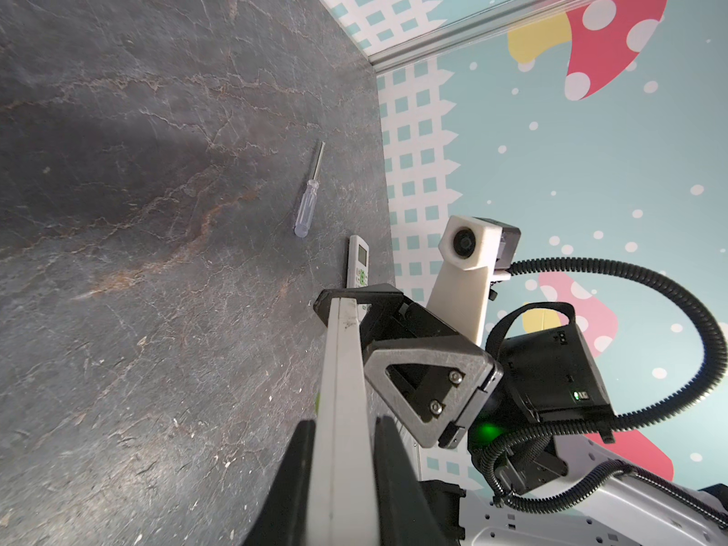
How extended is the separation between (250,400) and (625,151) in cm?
72.1

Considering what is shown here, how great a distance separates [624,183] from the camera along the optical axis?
588mm

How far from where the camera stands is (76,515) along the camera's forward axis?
155mm

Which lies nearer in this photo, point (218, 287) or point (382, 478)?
point (382, 478)

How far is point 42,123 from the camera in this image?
146 millimetres

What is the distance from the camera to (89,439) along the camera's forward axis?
161 millimetres

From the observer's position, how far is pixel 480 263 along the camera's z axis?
20.8 cm

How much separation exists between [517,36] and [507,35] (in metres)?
0.019

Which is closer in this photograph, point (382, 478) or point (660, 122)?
point (382, 478)

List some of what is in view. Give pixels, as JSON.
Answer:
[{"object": "clear-handled screwdriver", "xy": [307, 199]}]

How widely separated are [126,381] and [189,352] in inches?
1.76

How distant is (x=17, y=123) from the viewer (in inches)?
5.41

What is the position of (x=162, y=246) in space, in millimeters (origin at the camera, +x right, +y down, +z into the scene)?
(-142, -17, 204)

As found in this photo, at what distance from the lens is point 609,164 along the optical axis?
592mm

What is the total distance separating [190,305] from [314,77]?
344 millimetres

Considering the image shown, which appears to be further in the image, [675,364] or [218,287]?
[675,364]

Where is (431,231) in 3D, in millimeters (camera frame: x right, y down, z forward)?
(155, -91, 726)

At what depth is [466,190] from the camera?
686 mm
